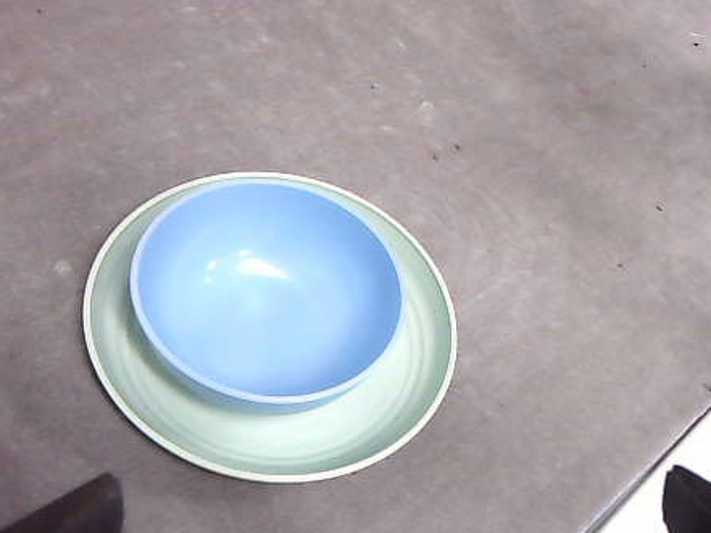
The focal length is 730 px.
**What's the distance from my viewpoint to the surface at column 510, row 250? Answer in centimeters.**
I'd estimate 49.9 centimeters.

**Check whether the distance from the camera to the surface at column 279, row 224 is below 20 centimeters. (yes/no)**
No

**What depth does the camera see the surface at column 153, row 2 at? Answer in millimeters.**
I'd say 575 millimeters.

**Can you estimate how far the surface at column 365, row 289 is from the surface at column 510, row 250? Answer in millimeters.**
Approximately 128 millimeters.

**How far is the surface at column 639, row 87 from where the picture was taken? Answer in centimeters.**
The camera is 65.7 centimeters from the surface at column 639, row 87.

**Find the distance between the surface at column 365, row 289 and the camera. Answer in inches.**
About 16.6 inches from the camera.

